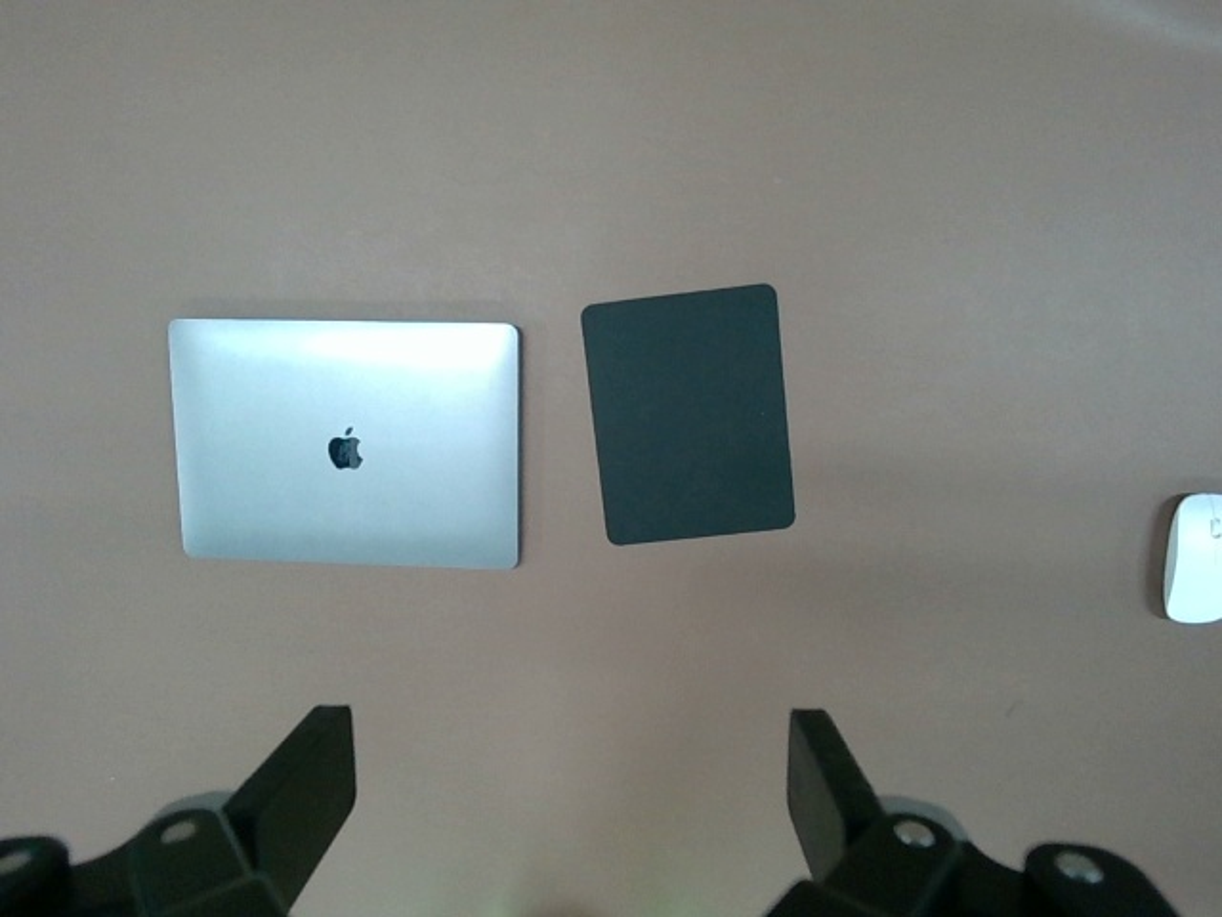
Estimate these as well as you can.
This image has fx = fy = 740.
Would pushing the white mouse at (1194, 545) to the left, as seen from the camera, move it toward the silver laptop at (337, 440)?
Yes.
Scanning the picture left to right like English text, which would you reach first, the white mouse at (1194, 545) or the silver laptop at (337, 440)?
The silver laptop.
